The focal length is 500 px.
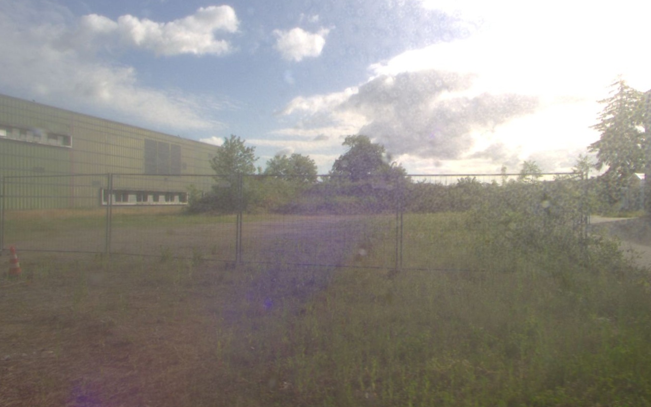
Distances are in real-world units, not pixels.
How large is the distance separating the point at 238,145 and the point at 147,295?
152 feet

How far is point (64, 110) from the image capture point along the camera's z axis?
51.2 m

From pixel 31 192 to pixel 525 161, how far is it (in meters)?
47.4

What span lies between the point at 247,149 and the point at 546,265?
151 ft

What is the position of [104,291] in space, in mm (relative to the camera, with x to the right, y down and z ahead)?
(-3513, 1348, 8116)

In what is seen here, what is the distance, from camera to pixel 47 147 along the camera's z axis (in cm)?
4919

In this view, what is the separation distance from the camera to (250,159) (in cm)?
5353

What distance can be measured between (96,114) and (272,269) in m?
51.9

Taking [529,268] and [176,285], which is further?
[529,268]

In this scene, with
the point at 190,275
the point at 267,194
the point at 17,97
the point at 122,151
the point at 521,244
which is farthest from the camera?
the point at 122,151

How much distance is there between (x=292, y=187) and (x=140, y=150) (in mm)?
19525

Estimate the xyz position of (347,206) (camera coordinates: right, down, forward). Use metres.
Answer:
(2.57, 0.29, 57.11)

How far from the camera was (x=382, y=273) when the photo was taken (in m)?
9.84

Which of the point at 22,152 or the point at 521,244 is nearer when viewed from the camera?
the point at 521,244

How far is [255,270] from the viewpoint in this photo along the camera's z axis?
942 cm

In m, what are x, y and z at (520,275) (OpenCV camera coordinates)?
(3.33, 1.17, 8.33)

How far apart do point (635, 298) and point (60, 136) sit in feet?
179

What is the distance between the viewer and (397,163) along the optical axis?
3071 inches

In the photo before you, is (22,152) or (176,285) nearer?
(176,285)

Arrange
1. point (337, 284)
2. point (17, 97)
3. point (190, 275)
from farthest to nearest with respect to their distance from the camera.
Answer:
point (17, 97)
point (190, 275)
point (337, 284)

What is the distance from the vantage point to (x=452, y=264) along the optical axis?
10.2m

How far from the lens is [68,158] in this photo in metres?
51.7

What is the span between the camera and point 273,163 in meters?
76.1
